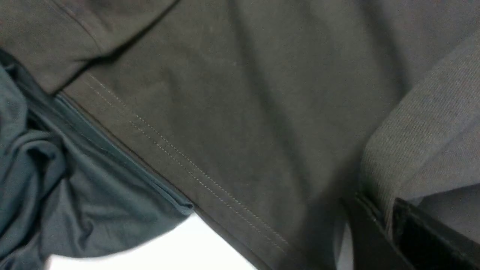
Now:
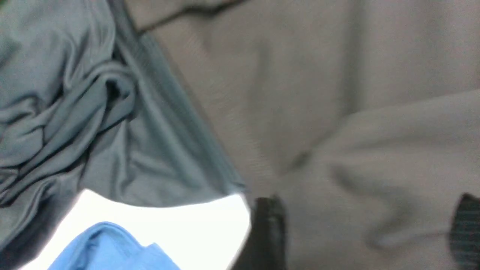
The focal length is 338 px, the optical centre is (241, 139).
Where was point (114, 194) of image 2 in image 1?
[76, 251]
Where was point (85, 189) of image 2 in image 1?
[52, 255]
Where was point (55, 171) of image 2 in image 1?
[10, 250]
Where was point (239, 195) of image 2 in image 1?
[197, 215]
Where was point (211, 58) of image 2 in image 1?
[125, 97]
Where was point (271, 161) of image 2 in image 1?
[211, 173]
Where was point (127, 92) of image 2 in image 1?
[53, 154]
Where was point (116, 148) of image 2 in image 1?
[63, 208]
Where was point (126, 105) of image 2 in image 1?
[57, 165]
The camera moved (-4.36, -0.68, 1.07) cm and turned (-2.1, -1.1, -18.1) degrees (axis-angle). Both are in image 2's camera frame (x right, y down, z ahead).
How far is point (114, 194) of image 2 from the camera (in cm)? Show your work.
In image 1: (76, 251)
Lens distortion: small
Corrected for the turn = (76, 251) rotated by (2.1, 1.1, 18.1) degrees = (61, 182)
Shift in x = 61 − 114 = -53 px
Pixels from centre = 61 − 241 = -180 px
Depth = (focal length × move right − pixels from centre × move ahead) / shift = (338 × (-4.36) − (-180) × 1.07) / (-53) = (-1473.68 − (-192.6)) / (-53) = -1281.08 / (-53) = 24.2 cm
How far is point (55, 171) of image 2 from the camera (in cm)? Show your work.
In image 1: (10, 250)
Lens distortion: small
Corrected for the turn = (10, 250) rotated by (2.1, 1.1, 18.1) degrees = (0, 161)
Shift in x = 0 − 55 = -55 px
Pixels from centre = 0 − 241 = -241 px
Depth = (focal length × move right − pixels from centre × move ahead) / shift = (338 × (-4.36) − (-241) × 1.07) / (-55) = (-1473.68 − (-257.87)) / (-55) = -1215.81 / (-55) = 22.1 cm
